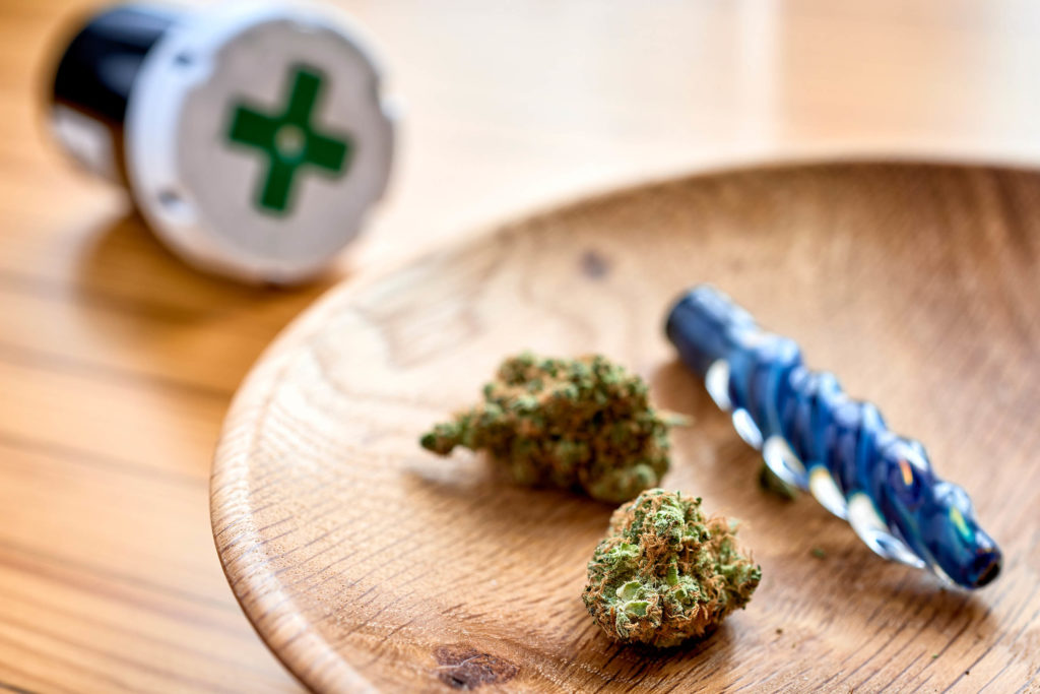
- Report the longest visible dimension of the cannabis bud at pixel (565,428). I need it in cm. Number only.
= 4
